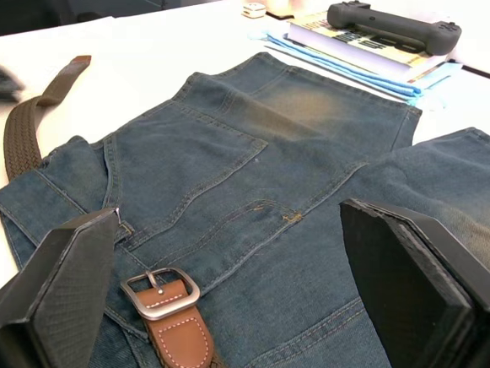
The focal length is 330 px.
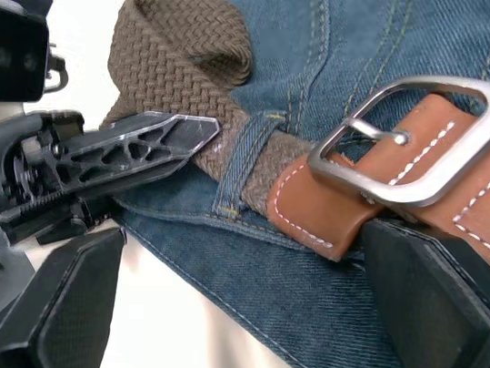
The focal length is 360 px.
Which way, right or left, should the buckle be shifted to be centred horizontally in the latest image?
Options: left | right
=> left
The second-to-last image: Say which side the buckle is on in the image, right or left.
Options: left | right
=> left
